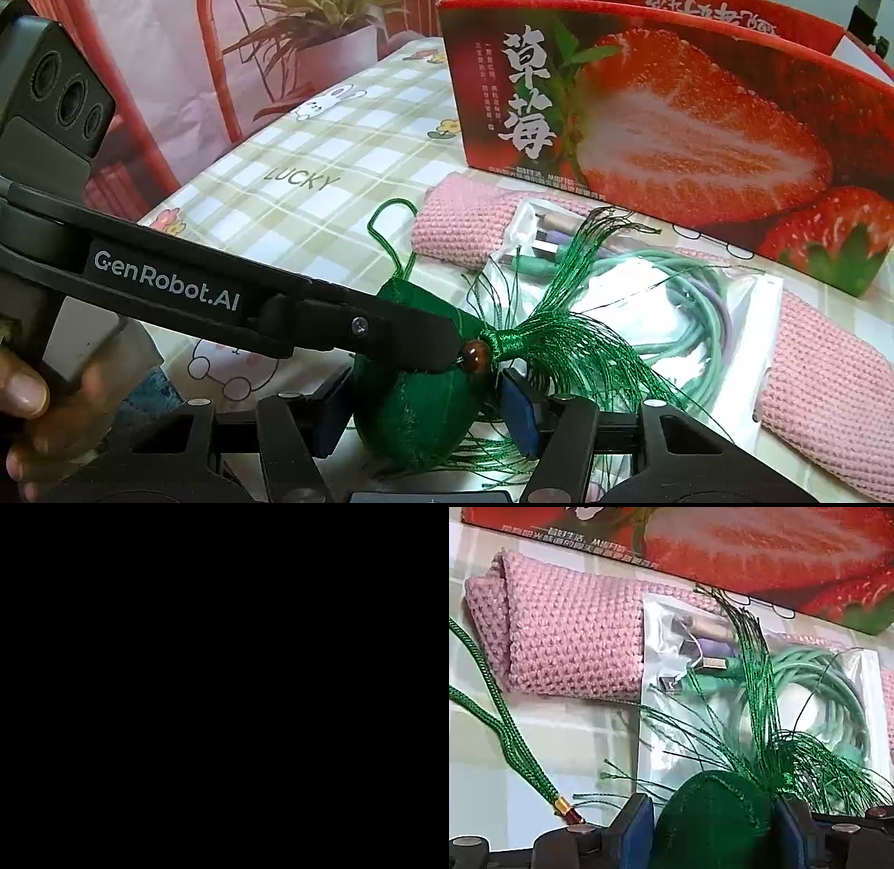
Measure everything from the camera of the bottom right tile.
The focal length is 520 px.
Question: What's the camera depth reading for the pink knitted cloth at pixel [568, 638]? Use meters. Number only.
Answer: 0.191

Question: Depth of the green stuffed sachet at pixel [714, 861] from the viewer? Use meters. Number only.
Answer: 0.143

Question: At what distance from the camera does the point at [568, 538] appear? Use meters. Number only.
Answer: 0.252

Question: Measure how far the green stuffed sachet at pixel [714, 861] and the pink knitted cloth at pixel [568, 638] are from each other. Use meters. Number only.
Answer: 0.097

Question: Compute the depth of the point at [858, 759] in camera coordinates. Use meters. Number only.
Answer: 0.248

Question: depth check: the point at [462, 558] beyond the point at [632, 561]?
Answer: No

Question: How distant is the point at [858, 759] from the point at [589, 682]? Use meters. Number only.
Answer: 0.140

